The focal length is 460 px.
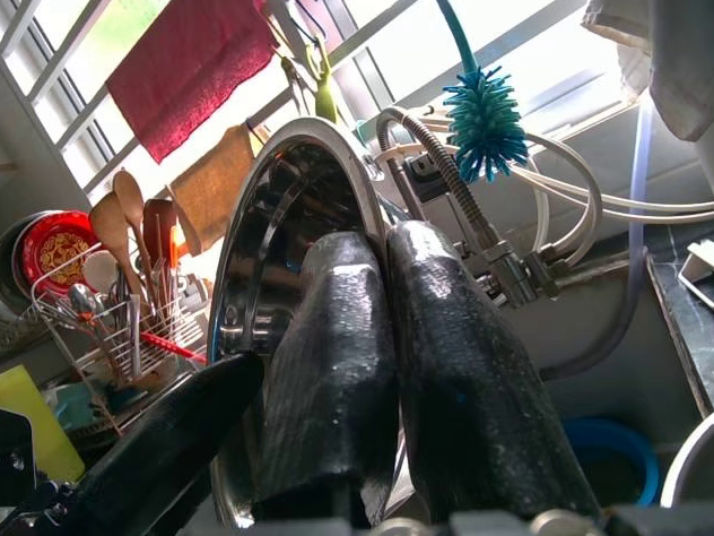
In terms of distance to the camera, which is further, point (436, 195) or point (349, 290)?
point (436, 195)

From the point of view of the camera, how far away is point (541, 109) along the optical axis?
1.699 feet

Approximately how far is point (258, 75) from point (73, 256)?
436mm

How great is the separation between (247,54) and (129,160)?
1.125 feet

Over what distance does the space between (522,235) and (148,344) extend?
618 mm

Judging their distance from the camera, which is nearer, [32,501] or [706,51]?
[32,501]

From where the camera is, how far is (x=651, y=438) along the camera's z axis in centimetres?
48.0

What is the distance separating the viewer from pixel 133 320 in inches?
29.18

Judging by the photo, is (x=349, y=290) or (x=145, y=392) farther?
(x=145, y=392)

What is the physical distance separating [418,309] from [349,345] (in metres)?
0.012

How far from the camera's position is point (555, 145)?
342 mm

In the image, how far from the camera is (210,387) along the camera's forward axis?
17.6cm

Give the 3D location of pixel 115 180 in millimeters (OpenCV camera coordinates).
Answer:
(-394, -143, 728)

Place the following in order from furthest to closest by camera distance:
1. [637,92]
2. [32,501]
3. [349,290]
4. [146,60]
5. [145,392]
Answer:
[145,392] > [146,60] > [637,92] > [32,501] > [349,290]

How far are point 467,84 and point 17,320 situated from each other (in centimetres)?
77.5

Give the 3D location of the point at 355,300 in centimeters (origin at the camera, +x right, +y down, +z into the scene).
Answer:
(0.0, 0.5, 6.7)

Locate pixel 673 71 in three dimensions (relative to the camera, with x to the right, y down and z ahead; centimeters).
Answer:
(21.3, -13.2, 30.0)

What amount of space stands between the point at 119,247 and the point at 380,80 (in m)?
0.483

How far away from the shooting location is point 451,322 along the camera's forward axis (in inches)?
2.45

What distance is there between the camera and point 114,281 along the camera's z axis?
73.2 centimetres

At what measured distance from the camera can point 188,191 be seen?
736 millimetres

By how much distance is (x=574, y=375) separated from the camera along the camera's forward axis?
1.643 ft

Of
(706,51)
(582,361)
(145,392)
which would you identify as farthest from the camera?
(145,392)
